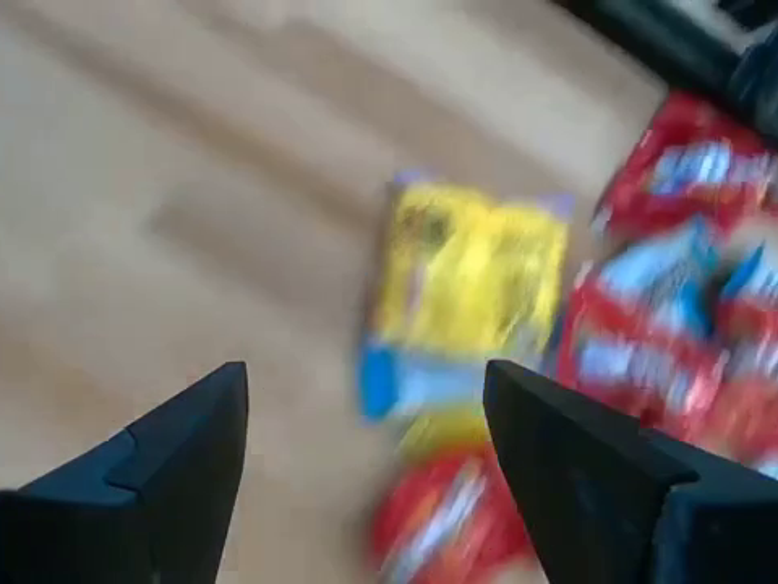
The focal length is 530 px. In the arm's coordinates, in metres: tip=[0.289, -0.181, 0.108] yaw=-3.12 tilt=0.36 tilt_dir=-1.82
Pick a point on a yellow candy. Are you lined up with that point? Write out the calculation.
Yellow candy: at (470, 300)
Spot straight below the gripper: (322, 330)
Offset right in the image ~ 0.062 m
Offset up in the image ~ 0.014 m
Image right, in the arm's axes = (cos(yaw), sin(yaw)) = (cos(-3.12), sin(-3.12)) = (-1.000, -0.022)
Image up, in the arm's axes = (-sin(yaw), cos(yaw)) = (0.022, -1.000)
Move = offset right * image right + offset up * image up = 0.062 * (-1.000, -0.022) + 0.014 * (0.022, -1.000) = (-0.062, -0.015) m
Goal = tip + move = (0.289, -0.181) + (-0.062, -0.015) = (0.227, -0.196) m
Distance to move = sqrt((-0.062)**2 + (-0.015)**2) = 0.064 m
Lined up (within 0.02 m)? 0.064 >= 0.02, so no
